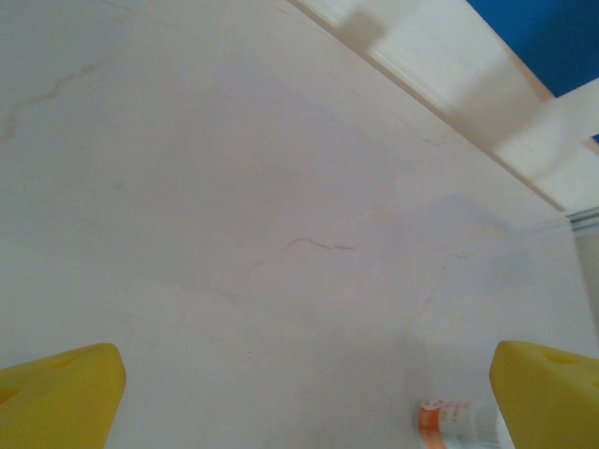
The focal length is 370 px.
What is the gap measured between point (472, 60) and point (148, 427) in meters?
0.55

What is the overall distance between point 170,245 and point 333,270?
15.2cm

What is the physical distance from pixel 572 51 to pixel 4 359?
65.6 centimetres

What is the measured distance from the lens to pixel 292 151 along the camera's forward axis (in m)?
0.36

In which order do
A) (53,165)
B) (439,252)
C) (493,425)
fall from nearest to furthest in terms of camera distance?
(53,165) < (493,425) < (439,252)

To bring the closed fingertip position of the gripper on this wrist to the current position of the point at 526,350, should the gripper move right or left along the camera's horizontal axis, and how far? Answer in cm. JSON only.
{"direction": "right", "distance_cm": 4.9}

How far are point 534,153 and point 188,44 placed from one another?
2.018ft

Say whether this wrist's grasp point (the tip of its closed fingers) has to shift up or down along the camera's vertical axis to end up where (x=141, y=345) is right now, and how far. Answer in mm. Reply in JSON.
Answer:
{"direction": "down", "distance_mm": 42}

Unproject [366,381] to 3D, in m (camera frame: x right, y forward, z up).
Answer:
(0.060, 0.330, -0.142)

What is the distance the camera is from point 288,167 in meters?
0.35

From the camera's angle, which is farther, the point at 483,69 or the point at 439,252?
the point at 483,69

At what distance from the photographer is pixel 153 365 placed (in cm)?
23.2

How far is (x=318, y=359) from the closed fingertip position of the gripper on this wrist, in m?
0.23

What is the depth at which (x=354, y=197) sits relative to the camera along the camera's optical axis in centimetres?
39.6

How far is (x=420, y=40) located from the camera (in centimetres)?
48.1

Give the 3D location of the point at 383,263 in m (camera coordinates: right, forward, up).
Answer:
(0.088, 0.392, -0.042)

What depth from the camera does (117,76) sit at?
0.28 metres

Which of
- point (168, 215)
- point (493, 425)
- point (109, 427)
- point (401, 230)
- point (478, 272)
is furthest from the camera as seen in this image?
point (478, 272)

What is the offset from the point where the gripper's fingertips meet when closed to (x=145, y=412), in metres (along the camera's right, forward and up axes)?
(-0.095, 0.128, -0.080)

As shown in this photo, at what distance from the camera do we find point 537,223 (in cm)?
68.4

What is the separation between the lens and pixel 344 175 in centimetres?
39.8

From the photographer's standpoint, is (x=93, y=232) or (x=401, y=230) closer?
(x=93, y=232)

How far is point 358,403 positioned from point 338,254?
0.436 feet

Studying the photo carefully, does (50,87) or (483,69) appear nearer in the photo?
(50,87)

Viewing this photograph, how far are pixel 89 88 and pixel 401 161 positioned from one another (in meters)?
0.35

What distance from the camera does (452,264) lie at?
0.47 metres

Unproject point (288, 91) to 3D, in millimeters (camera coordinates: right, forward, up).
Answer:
(-12, 387, 140)
